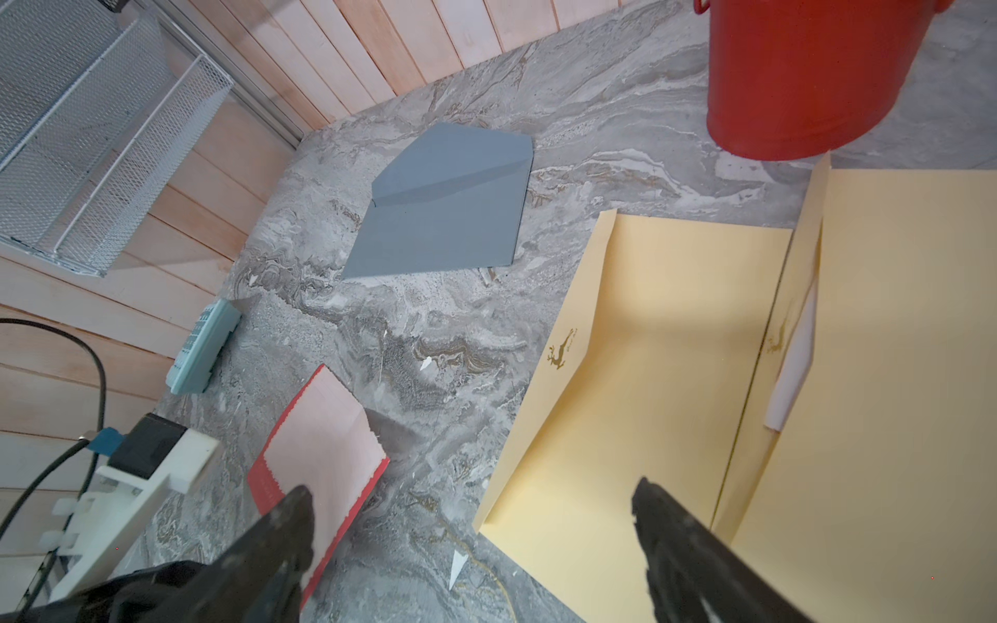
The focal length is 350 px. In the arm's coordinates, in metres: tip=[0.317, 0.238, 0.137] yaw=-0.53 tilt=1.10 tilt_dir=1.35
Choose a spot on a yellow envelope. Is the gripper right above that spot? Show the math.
Yellow envelope: pixel (636, 351)
Spot straight below the gripper: (597, 521)
Gap right in the image ≈ 0.037 m
Gap up in the image ≈ 0.085 m
Image right, in the arm's axes = (cos(yaw), sin(yaw)) = (cos(-0.53), sin(-0.53)) = (0.863, -0.506)
Image up, in the arm's axes = (-sin(yaw), cos(yaw)) = (0.506, 0.863)
Move = gap right × image right + gap up × image up = 0.037 × (0.863, -0.506) + 0.085 × (0.506, 0.863) = (0.075, 0.055) m
New position = tip + move = (0.317, 0.238) + (0.075, 0.055) = (0.392, 0.293) m
Distance to move = √(0.075² + 0.055²) = 0.093 m
Lined up (within 0.02 m)? 0.093 ≥ 0.02, so no
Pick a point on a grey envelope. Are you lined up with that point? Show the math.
Grey envelope: pixel (448, 216)
Spot straight below the gripper: (597, 521)
Gap right in the image ≈ -0.108 m
Gap up in the image ≈ 0.256 m
Image right, in the arm's axes = (cos(yaw), sin(yaw)) = (cos(-0.53), sin(-0.53)) = (0.863, -0.506)
Image up, in the arm's axes = (-sin(yaw), cos(yaw)) = (0.506, 0.863)
Move = gap right × image right + gap up × image up = -0.108 × (0.863, -0.506) + 0.256 × (0.506, 0.863) = (0.036, 0.276) m
New position = tip + move = (0.317, 0.238) + (0.036, 0.276) = (0.353, 0.514) m
Distance to move = √(0.036² + 0.276²) = 0.278 m
Lined up (within 0.02 m)? 0.278 ≥ 0.02, so no
